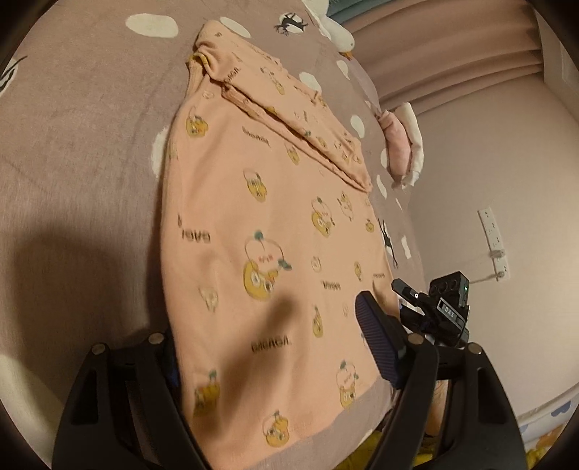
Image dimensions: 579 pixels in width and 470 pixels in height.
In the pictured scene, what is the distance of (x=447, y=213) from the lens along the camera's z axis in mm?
1081

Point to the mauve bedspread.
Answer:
(79, 152)

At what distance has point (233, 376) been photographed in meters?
0.099

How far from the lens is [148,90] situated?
0.353ft

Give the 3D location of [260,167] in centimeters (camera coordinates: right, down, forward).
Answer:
(-2.5, -5.6, 17.4)

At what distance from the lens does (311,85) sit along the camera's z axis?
392 mm

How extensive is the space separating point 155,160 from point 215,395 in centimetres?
13.1

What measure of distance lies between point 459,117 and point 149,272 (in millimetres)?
1881

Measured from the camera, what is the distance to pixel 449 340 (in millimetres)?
237

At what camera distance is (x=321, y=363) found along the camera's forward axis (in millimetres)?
157

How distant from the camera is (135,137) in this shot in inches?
3.82

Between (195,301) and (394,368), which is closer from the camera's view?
(394,368)

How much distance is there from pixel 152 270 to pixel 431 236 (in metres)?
1.367

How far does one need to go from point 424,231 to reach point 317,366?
128.1cm

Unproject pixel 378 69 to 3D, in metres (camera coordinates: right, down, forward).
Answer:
(0.569, -1.075, 1.041)

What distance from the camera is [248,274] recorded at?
132 millimetres

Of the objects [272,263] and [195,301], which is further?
[272,263]

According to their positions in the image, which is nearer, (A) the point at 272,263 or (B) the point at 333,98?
(A) the point at 272,263
